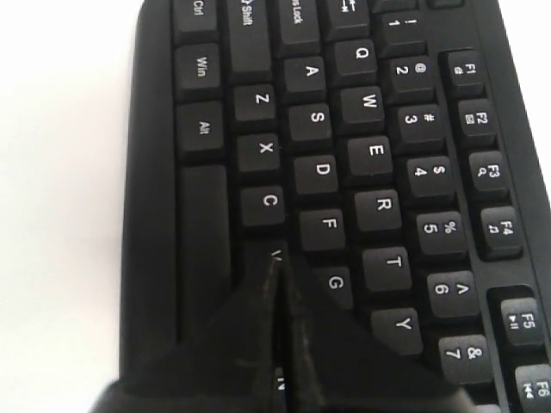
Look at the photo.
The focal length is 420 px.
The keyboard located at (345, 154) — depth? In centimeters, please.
The camera is 14.8cm from the keyboard located at (345, 154).
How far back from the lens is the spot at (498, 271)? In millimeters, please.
The depth is 139mm.
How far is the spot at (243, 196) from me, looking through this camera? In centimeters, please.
Estimated at 14.5cm.
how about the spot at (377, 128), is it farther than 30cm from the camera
no
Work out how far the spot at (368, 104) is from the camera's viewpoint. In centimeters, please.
The camera is 15.2cm from the spot at (368, 104).
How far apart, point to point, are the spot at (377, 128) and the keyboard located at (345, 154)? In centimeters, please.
About 1.5cm, straight-line.
